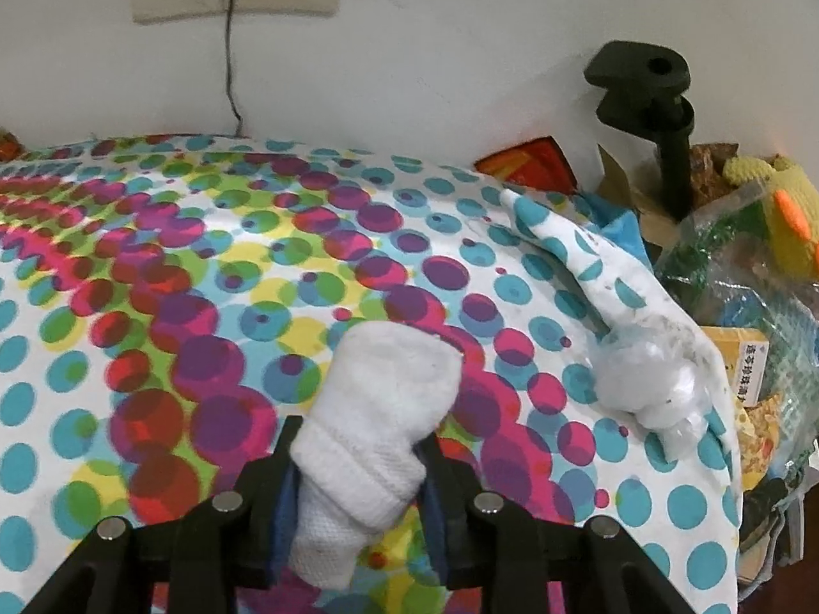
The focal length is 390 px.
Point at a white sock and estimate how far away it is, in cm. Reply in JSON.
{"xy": [380, 418], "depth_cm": 9.0}
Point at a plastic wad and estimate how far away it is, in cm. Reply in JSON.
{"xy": [651, 393], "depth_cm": 14.2}
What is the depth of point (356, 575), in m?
0.114
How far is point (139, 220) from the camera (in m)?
0.223
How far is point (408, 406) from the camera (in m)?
0.092
